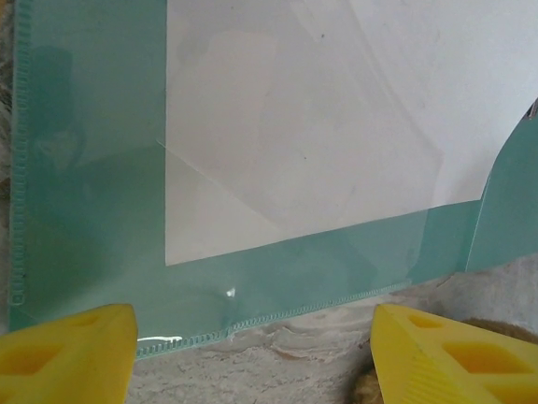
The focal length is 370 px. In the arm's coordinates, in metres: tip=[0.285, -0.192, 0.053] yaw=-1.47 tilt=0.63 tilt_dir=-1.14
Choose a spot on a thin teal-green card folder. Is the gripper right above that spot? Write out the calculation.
Thin teal-green card folder: pixel (86, 243)
Spot straight below the gripper: (186, 265)
Error right in the picture ≈ -0.031 m
Error up in the picture ≈ 0.015 m
Picture right, in the arm's axes = (cos(yaw), sin(yaw)) = (cos(-1.47), sin(-1.47)) = (0.101, -0.995)
Picture up, in the arm's axes = (-sin(yaw), cos(yaw)) = (0.995, 0.101)
Move = error right × picture right + error up × picture up = -0.031 × (0.101, -0.995) + 0.015 × (0.995, 0.101) = (0.012, 0.032) m
Target = tip + move = (0.285, -0.192) + (0.012, 0.032) = (0.297, -0.160) m
Length of the move = √(0.012² + 0.032²) = 0.034 m
Lined up (within 0.02 m)? 0.034 ≥ 0.02, so no
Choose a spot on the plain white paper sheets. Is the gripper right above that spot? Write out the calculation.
Plain white paper sheets: pixel (337, 84)
Spot straight below the gripper: (186, 265)
Error right in the picture ≈ 0.065 m
Error up in the picture ≈ 0.060 m
Picture right, in the arm's axes = (cos(yaw), sin(yaw)) = (cos(-1.47), sin(-1.47)) = (0.101, -0.995)
Picture up, in the arm's axes = (-sin(yaw), cos(yaw)) = (0.995, 0.101)
Move = error right × picture right + error up × picture up = 0.065 × (0.101, -0.995) + 0.060 × (0.995, 0.101) = (0.066, -0.059) m
Target = tip + move = (0.285, -0.192) + (0.066, -0.059) = (0.351, -0.251) m
Length of the move = √(0.066² + (-0.059)²) = 0.089 m
Lined up (within 0.02 m)? 0.089 ≥ 0.02, so no
